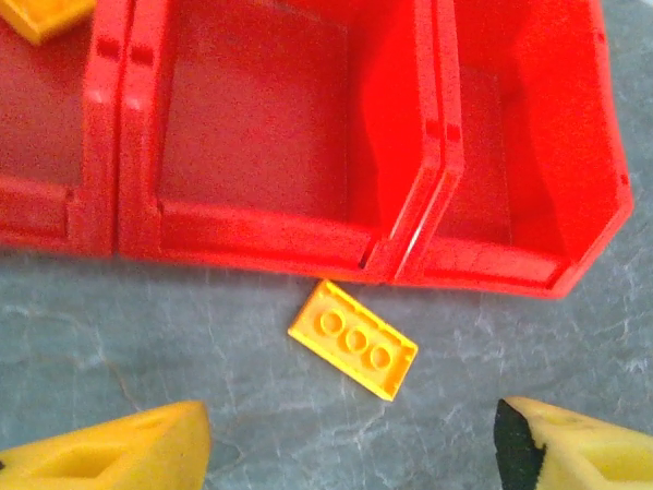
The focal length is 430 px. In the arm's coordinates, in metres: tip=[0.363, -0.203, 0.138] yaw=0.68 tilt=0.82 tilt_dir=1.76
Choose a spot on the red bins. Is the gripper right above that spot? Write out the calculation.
Red bins: at (274, 234)
Spot straight below the gripper: (237, 396)
Offset right in the image ≈ 0.003 m
Offset up in the image ≈ 0.068 m
Image right, in the arm's axes = (cos(yaw), sin(yaw)) = (cos(0.68), sin(0.68)) = (0.778, 0.629)
Image up, in the arm's axes = (-sin(yaw), cos(yaw)) = (-0.629, 0.778)
Move = offset right × image right + offset up × image up = 0.003 × (0.778, 0.629) + 0.068 × (-0.629, 0.778) = (-0.040, 0.055) m
New position = tip + move = (0.363, -0.203) + (-0.040, 0.055) = (0.323, -0.148) m
Length of the move = √((-0.040)² + 0.055²) = 0.068 m
Lined up (within 0.02 m)? 0.068 ≥ 0.02, so no
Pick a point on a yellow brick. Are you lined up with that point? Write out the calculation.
Yellow brick: at (354, 339)
Spot straight below the gripper: (237, 396)
Offset right in the image ≈ 0.055 m
Offset up in the image ≈ 0.027 m
Image right, in the arm's axes = (cos(yaw), sin(yaw)) = (cos(0.68), sin(0.68)) = (0.778, 0.629)
Image up, in the arm's axes = (-sin(yaw), cos(yaw)) = (-0.629, 0.778)
Move = offset right × image right + offset up × image up = 0.055 × (0.778, 0.629) + 0.027 × (-0.629, 0.778) = (0.026, 0.056) m
New position = tip + move = (0.363, -0.203) + (0.026, 0.056) = (0.389, -0.147) m
Length of the move = √(0.026² + 0.056²) = 0.062 m
Lined up (within 0.02 m)? 0.062 ≥ 0.02, so no
